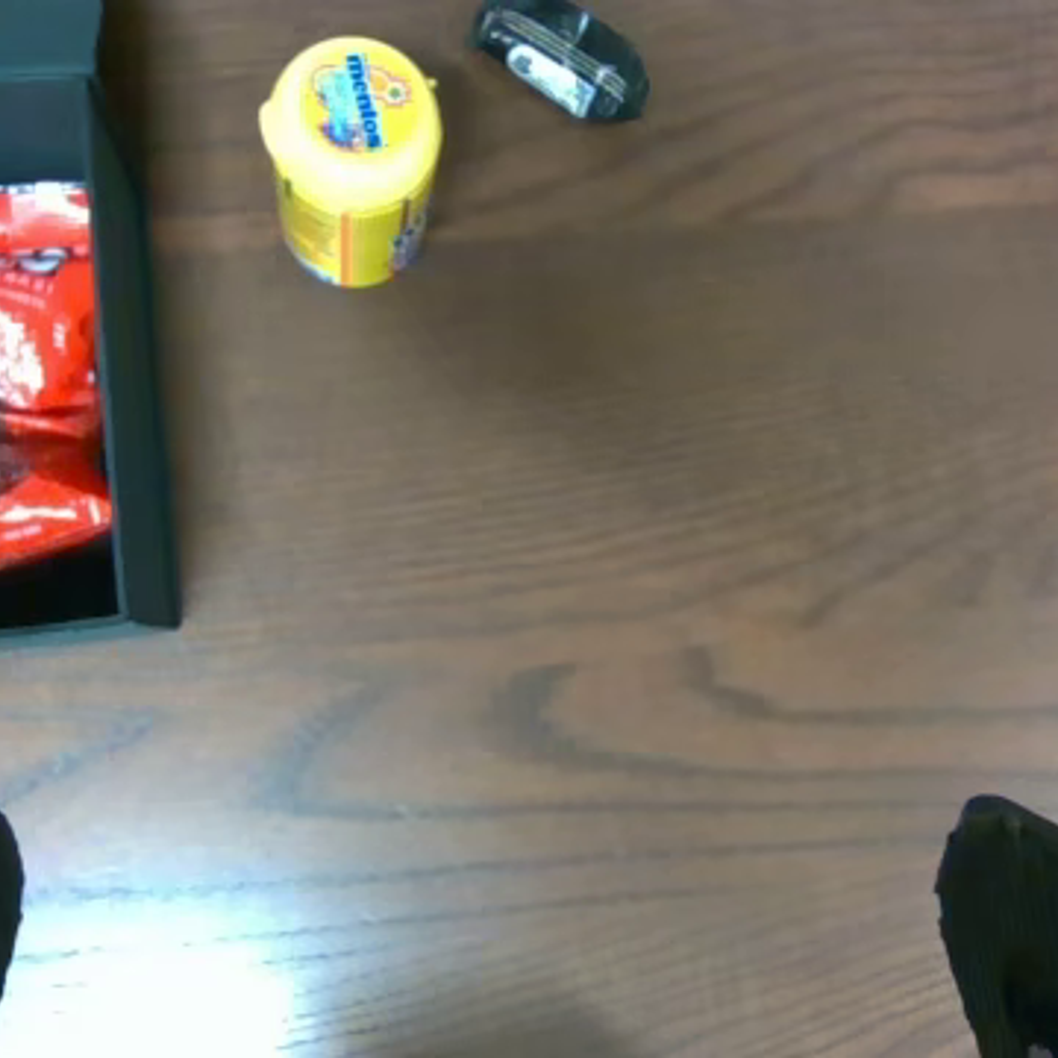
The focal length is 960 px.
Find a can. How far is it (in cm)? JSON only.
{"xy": [348, 116], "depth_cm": 30.2}
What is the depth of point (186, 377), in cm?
37.6
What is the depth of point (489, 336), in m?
0.396
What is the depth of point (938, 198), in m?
0.434
